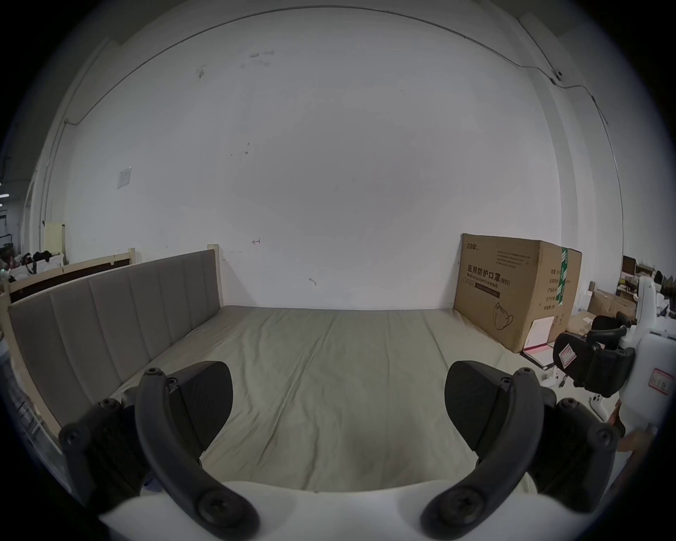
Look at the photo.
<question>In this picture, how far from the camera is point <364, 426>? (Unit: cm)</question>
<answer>38.7 cm</answer>
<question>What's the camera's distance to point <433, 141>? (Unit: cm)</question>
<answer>97.7 cm</answer>
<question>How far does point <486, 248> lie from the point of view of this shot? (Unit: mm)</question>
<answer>895 mm</answer>
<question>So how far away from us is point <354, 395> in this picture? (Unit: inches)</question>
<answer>19.7 in</answer>
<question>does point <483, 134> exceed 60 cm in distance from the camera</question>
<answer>yes</answer>
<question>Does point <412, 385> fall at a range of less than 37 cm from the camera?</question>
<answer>no</answer>
